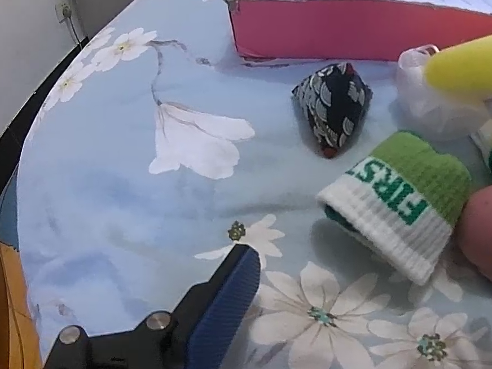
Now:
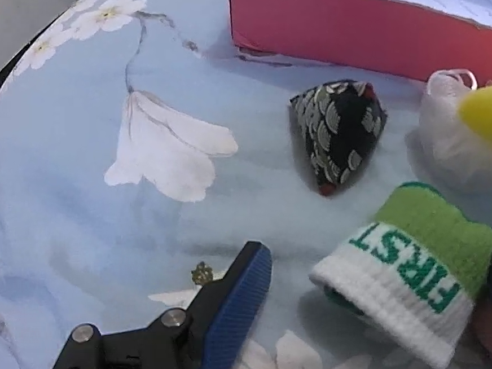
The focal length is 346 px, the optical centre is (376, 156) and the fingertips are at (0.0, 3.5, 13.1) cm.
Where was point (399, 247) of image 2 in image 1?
[375, 170]
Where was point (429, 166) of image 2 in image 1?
[410, 124]
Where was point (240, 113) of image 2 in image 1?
[253, 107]
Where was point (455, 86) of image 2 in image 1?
[421, 57]
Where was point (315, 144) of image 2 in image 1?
[315, 118]
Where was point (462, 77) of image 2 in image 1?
[428, 51]
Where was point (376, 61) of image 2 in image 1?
[359, 51]
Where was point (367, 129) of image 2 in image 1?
[353, 99]
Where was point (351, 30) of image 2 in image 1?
[333, 28]
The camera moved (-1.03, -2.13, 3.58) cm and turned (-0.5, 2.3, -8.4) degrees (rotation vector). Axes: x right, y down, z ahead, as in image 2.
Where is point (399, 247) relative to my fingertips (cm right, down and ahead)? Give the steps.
Match in image 1: (375, 170)
Lens distortion: small
With the camera's turn undone = (375, 170) rotated by (0.5, -2.3, 8.4) degrees = (359, 166)
Shift in y = 166 - 247 = -81 px
Pixels from centre = 166 - 156 = 10 px
Depth = (focal length · move down - pixels from centre · move ahead) / shift = (346 · (-2.13) - 10 · 3.58) / (-81) = (-736.98 - 35.8) / (-81) = -772.78 / (-81) = 9.5 cm
Right of the camera = (x - centre x) · depth / focal length = (399 - 376) · 9.5 / 346 = 0.6 cm
Down from the camera = (y - centre y) · depth / focal length = (247 - 156) · 9.5 / 346 = 2.5 cm
From the fingertips = (right, down, depth) - fingertips = (0.6, 2.5, 9.5) - (0.0, 3.5, 13.1) = (0.6, -1.0, -3.6) cm
Between the fingers? maybe
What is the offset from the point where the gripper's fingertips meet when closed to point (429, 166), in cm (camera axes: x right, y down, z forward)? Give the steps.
Match in image 1: (410, 124)
Lens distortion: small
With the camera's turn undone = (410, 124) rotated by (0.5, -2.3, 8.4) degrees = (401, 125)
Shift in y = 125 - 166 = -41 px
Pixels from centre = 125 - 156 = -31 px
Depth = (focal length · move down - pixels from centre · move ahead) / shift = (346 · (-2.13) - (-31) · 3.58) / (-41) = (-736.98 - (-110.98)) / (-41) = -626 / (-41) = 15.3 cm
Right of the camera = (x - centre x) · depth / focal length = (429 - 376) · 15.3 / 346 = 2.3 cm
Down from the camera = (y - centre y) · depth / focal length = (166 - 156) · 15.3 / 346 = 0.4 cm
From the fingertips = (right, down, depth) - fingertips = (2.3, 0.4, 15.3) - (0.0, 3.5, 13.1) = (2.3, -3.1, 2.2) cm
Between the fingers? no
